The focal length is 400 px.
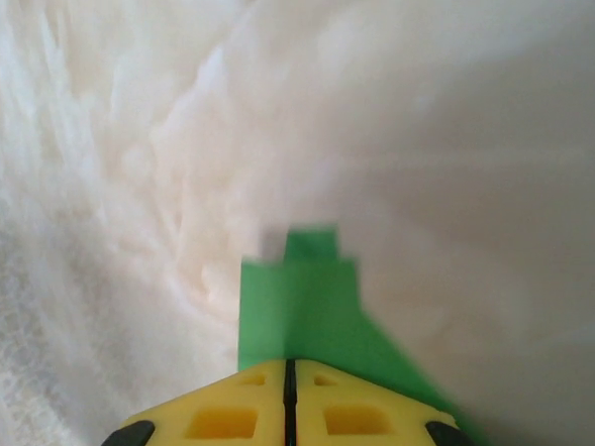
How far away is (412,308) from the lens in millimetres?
71

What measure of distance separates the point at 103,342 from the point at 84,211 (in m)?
0.062

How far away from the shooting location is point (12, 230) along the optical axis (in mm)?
229

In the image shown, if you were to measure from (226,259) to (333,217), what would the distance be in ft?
0.122

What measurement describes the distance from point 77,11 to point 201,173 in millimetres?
72

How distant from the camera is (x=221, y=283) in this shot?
106 millimetres

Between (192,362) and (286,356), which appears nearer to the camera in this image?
(286,356)

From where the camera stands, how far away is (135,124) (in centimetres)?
11.5

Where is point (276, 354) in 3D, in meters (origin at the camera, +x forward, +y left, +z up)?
(0.097, 0.005, -0.032)

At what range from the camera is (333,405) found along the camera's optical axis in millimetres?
69

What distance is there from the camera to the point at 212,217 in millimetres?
102

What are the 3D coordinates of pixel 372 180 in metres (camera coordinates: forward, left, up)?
(0.070, -0.013, 0.008)

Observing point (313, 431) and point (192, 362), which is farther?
point (192, 362)

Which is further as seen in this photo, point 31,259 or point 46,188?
point 31,259

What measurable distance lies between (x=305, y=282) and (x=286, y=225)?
13 millimetres

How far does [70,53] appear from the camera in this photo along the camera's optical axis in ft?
0.431

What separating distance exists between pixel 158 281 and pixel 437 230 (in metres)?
0.095

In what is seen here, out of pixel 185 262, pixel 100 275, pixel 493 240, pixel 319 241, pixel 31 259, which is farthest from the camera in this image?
pixel 31 259

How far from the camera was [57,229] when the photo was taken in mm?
180

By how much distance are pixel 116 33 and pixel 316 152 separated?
0.076 meters

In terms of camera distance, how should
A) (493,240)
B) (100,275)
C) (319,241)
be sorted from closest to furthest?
(493,240) → (319,241) → (100,275)

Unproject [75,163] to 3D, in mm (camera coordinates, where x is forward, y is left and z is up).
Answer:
(149, 85, 23)

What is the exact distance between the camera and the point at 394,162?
2.62 inches
